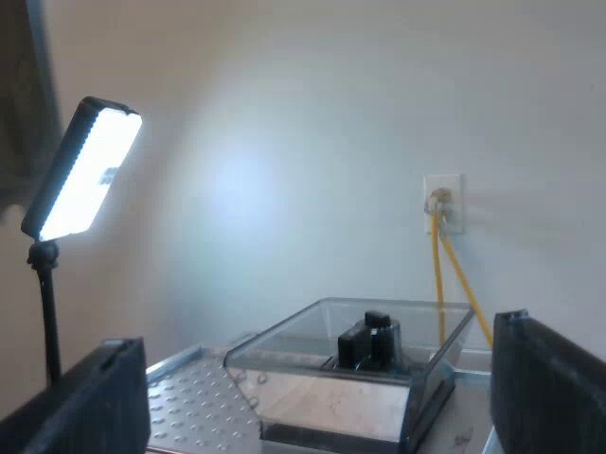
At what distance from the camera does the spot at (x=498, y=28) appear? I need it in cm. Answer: 110.5 centimetres from the camera.
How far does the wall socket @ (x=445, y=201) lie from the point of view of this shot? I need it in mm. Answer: The depth is 1174 millimetres.
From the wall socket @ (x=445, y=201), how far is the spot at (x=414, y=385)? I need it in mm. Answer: I'd say 889 millimetres.
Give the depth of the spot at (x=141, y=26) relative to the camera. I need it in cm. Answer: I'd estimate 141.0 centimetres.
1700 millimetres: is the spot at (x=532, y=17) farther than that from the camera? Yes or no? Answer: No
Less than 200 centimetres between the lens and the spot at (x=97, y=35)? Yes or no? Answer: Yes
